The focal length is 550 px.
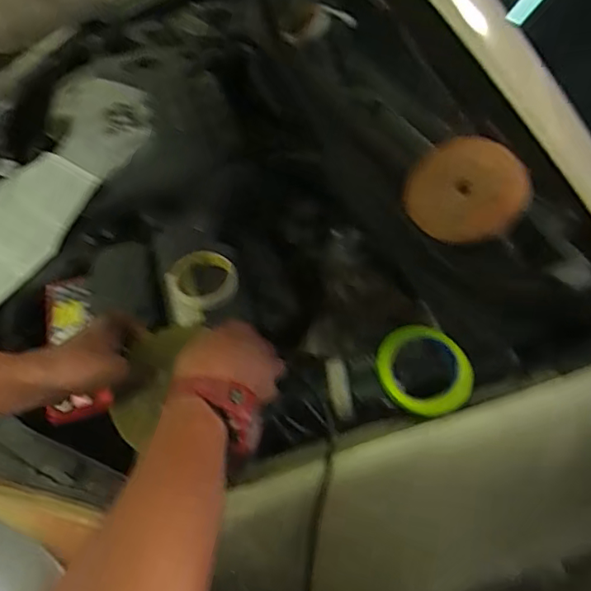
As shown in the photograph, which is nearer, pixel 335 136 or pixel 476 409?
pixel 476 409

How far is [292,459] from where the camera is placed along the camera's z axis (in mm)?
607

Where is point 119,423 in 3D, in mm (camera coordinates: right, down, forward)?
(-180, 130, 559)

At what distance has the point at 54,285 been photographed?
2.853 ft

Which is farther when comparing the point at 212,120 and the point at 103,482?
the point at 212,120

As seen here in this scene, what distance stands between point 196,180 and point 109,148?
0.221m

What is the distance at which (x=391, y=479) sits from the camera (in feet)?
1.986

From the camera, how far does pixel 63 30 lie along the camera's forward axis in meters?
1.387

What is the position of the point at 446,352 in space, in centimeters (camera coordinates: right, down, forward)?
(16.6, 6.2, 60.4)

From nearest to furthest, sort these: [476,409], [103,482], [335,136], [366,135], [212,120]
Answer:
1. [476,409]
2. [103,482]
3. [366,135]
4. [335,136]
5. [212,120]

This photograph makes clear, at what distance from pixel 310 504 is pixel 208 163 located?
2.276 feet

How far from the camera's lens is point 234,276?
777 millimetres

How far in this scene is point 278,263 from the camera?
81.8 centimetres

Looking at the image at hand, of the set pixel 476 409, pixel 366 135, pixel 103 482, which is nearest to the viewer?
pixel 476 409

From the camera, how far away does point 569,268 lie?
0.624 meters

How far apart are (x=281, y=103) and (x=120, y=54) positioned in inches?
21.63

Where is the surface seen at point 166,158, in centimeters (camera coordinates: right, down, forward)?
(-26.1, -27.7, 110.5)

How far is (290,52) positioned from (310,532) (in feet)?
2.652

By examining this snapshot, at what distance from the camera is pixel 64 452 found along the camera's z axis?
0.696 meters

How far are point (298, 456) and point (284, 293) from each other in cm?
25.4

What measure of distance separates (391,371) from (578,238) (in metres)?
0.230

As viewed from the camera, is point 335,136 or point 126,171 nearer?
point 335,136

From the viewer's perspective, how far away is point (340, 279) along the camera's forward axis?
791mm
